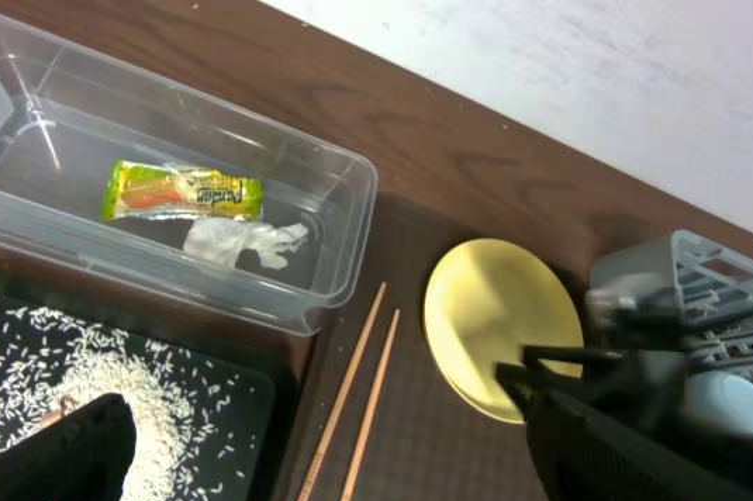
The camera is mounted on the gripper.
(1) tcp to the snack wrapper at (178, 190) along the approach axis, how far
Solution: 32cm
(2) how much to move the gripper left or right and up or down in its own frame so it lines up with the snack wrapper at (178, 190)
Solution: Left 13cm, down 6cm
